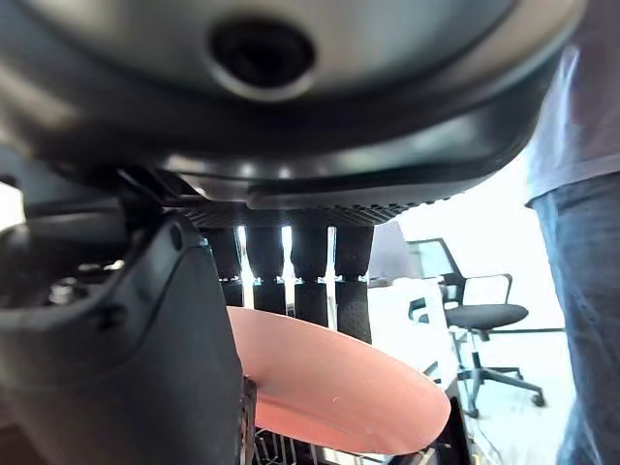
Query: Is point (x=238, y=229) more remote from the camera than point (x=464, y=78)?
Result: yes
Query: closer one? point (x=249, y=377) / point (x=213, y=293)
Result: point (x=213, y=293)
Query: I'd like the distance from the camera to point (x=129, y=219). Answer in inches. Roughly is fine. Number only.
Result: 2
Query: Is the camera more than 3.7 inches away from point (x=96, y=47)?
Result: no
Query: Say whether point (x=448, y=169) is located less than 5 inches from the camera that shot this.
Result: yes
